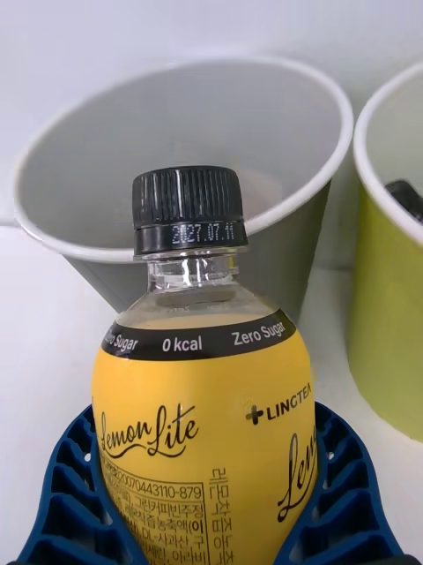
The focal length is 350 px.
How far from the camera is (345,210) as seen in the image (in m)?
0.336

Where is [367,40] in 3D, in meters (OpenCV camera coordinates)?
(0.100, -0.155, 0.218)

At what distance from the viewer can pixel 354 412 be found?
1.014 feet

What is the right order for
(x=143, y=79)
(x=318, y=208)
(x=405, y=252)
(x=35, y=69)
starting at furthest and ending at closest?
(x=35, y=69)
(x=143, y=79)
(x=318, y=208)
(x=405, y=252)

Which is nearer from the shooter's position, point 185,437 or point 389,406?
point 185,437

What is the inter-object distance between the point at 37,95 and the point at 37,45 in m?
0.052

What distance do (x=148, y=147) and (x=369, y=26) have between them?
0.175m

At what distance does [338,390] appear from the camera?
323mm

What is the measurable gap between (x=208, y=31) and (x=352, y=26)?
0.095 m

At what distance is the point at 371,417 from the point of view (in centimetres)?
30.4

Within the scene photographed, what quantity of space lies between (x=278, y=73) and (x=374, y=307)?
6.56 inches

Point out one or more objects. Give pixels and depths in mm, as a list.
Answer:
- ribbed cap (186,200): 92 mm
- bottle (204,424): 77 mm

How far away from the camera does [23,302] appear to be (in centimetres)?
46.7

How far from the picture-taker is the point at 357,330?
0.264 metres

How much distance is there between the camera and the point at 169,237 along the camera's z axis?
0.092 m

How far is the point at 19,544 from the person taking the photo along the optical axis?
294 mm

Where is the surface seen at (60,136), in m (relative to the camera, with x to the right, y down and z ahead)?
(-0.107, -0.104, 0.244)

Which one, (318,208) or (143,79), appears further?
(143,79)
